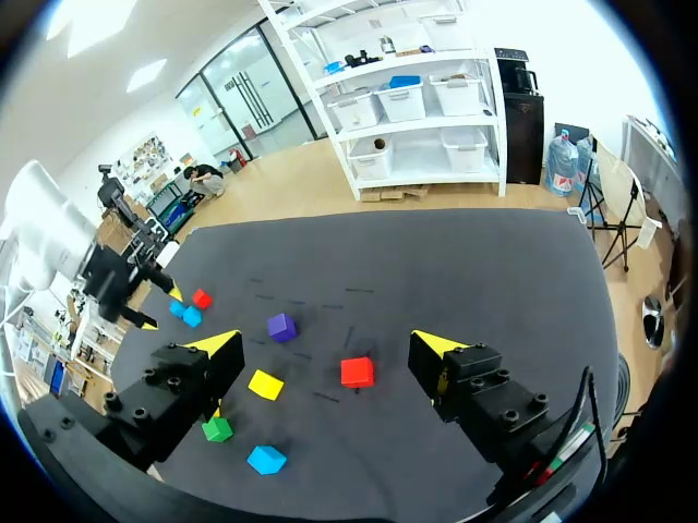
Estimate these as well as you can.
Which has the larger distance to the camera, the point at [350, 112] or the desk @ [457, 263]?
The point at [350, 112].
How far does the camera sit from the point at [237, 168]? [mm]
4221 mm.
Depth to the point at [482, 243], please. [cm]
30.3 cm.
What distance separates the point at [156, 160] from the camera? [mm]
3677 mm.
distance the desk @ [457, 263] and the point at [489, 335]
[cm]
11.9 cm.
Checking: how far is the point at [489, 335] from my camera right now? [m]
0.217 m.
